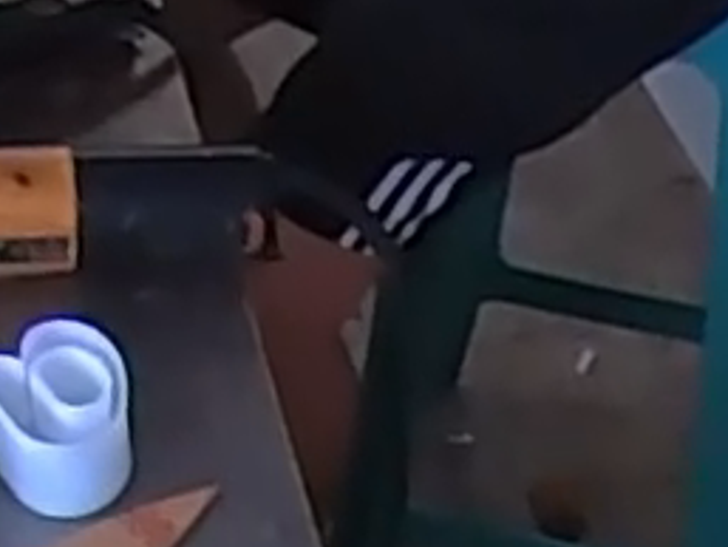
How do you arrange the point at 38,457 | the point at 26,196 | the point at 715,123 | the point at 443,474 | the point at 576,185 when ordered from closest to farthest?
1. the point at 38,457
2. the point at 26,196
3. the point at 715,123
4. the point at 443,474
5. the point at 576,185

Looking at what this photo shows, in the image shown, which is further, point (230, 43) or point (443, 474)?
point (443, 474)

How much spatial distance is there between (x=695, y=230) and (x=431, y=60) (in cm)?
108.4

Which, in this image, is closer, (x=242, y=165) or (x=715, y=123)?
(x=242, y=165)

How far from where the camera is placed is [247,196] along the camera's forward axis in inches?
31.80

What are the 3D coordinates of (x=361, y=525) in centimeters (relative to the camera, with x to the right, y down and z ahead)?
(-0.2, 19.5, 135.8)

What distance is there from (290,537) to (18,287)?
0.181m

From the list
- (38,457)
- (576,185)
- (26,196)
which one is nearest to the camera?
(38,457)

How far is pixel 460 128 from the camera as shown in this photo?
109.3 centimetres

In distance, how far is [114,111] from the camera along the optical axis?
96.0 centimetres

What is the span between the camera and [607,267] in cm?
211.7

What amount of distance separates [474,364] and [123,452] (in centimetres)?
112.9

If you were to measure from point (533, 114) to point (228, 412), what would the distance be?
41.1 cm

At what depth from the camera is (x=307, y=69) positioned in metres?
1.155

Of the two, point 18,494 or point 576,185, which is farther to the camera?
point 576,185

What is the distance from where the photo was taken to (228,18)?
1415 millimetres

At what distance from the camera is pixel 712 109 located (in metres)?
1.316

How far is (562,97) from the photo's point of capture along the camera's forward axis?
1110 mm

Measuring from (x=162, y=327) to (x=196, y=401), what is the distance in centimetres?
4.9

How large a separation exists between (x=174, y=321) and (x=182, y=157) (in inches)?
2.96

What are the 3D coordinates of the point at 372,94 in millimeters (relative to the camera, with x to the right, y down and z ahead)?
(5, -112, 1116)

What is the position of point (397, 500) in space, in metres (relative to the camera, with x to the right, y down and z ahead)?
(0.027, 0.180, 1.397)

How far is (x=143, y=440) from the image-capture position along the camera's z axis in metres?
0.729
